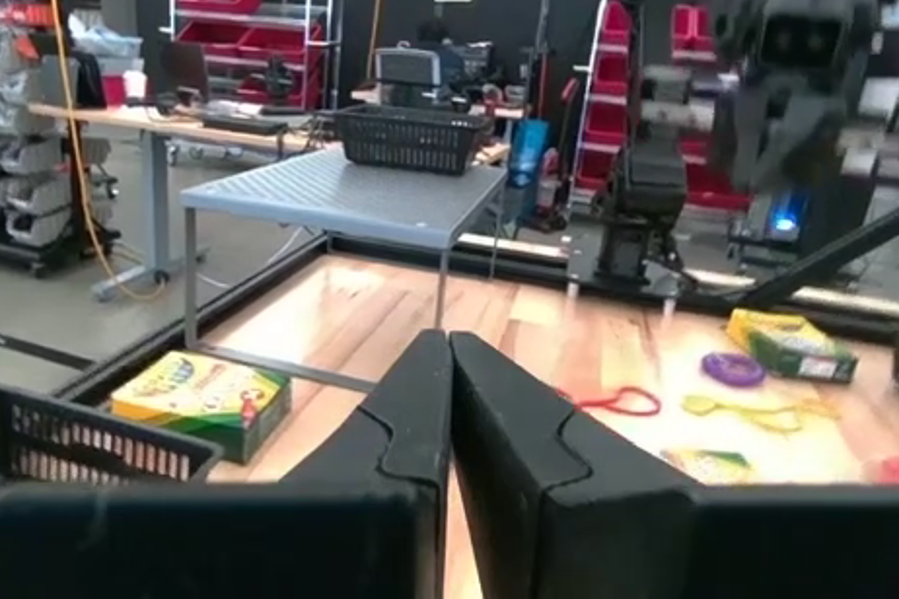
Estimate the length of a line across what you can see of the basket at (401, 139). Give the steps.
True span ~ 14.8 cm
Edge pixels: (335, 129), (476, 146)
Apparent span = sqrt((476 - 335)**2 + (146 - 129)**2) = 142 px
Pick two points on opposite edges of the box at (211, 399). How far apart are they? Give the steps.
True span ~ 10.2 cm
Edge pixels: (142, 372), (277, 426)
Apparent span = sqrt((277 - 142)**2 + (426 - 372)**2) = 145 px
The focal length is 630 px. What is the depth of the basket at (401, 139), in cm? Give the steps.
Distance = focal length * true span / apparent span = 630 * 14.8 / 142 = 65.7 cm
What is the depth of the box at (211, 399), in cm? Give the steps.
Distance = focal length * true span / apparent span = 630 * 10.2 / 145 = 44.3 cm
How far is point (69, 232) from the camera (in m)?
2.769
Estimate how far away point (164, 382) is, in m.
0.426
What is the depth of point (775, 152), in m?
0.377
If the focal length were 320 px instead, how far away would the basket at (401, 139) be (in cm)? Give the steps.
Distance = focal length * true span / apparent span = 320 * 14.8 / 142 = 33.4 cm
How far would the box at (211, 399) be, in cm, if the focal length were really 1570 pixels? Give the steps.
Distance = focal length * true span / apparent span = 1570 * 10.2 / 145 = 110.4 cm
